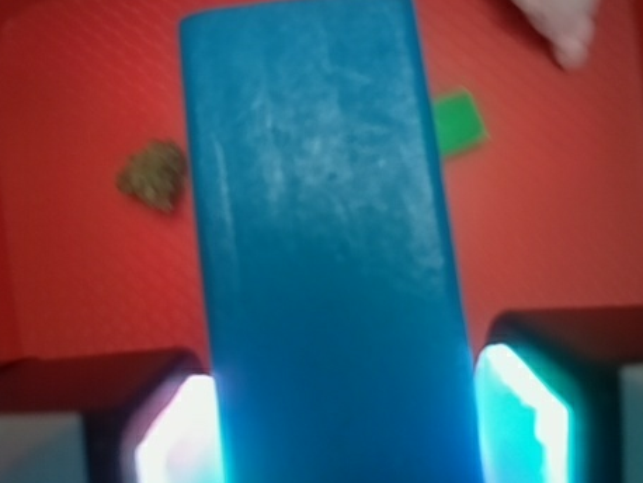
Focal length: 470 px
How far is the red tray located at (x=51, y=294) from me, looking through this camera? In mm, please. The red tray located at (x=51, y=294) sits about 273 mm away.
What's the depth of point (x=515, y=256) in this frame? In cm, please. Roughly 26.4 cm from the viewpoint.
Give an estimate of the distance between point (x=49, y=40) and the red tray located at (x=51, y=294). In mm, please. Looks like 149 mm.
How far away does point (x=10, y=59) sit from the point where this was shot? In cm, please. Roughly 26.5 cm.
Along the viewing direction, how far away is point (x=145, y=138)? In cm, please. Maybe 26.6 cm.
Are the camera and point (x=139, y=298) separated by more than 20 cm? Yep
